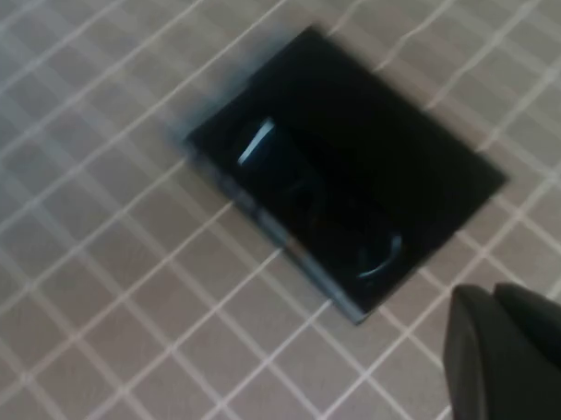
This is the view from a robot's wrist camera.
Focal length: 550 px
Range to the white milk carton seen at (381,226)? I don't see any white milk carton in this image.
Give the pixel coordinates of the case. (347,169)
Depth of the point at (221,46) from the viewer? 42.9 centimeters
